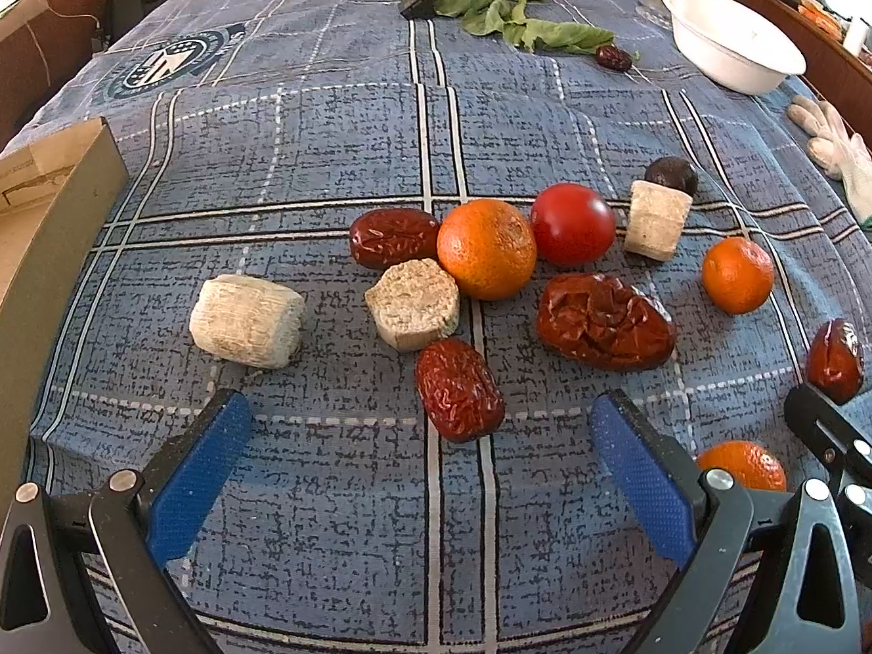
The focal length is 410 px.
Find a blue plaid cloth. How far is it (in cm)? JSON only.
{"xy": [272, 106], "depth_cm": 18.1}
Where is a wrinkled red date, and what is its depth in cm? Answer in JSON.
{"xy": [461, 400], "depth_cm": 9.8}
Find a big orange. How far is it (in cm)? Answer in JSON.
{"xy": [487, 249], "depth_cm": 11.7}
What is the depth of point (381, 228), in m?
0.131
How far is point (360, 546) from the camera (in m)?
0.088
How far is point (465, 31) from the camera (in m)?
0.271
